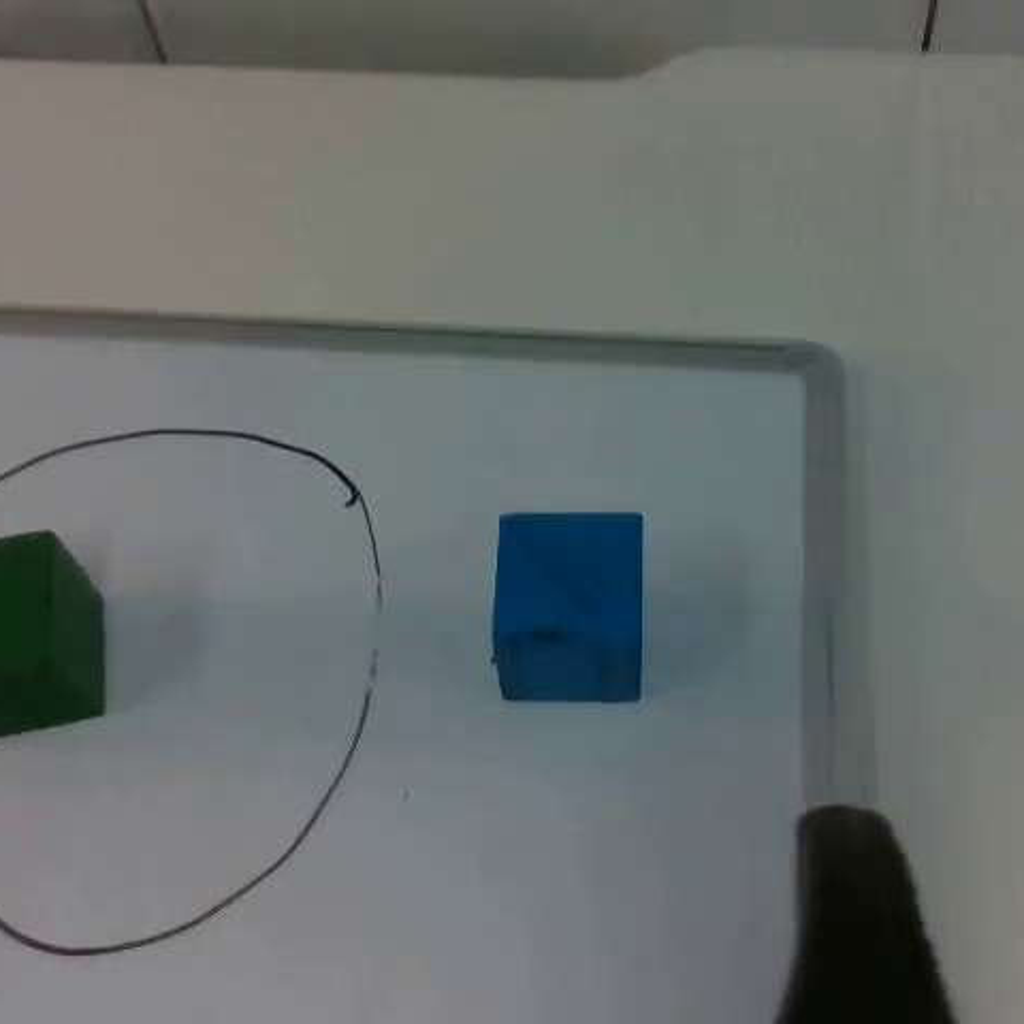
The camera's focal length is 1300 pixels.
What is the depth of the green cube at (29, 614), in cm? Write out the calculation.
Actual size ≈ 6.8 cm
Edge pixels: (29, 532), (29, 730)
Size in pixels = 730 − 532 = 198 px
Depth = focal length × actual size ÷ size in pixels = 1300 × 6.8 ÷ 198 = 44.6 cm
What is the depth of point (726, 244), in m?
0.581
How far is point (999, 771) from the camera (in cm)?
44.2
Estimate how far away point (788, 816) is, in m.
0.432
